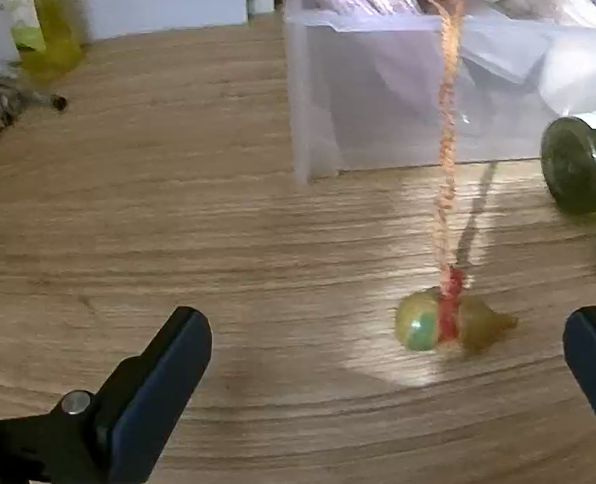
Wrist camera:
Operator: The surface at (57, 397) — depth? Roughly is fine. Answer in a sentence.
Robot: I'd estimate 134 millimetres.
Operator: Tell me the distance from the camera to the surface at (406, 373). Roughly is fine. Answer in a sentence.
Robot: That's 134 millimetres.
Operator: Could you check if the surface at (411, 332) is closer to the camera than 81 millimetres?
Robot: No.
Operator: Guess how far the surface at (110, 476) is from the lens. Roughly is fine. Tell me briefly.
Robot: Depth: 63 millimetres.
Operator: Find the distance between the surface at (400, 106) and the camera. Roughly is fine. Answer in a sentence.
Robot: The surface at (400, 106) sits about 148 millimetres away.
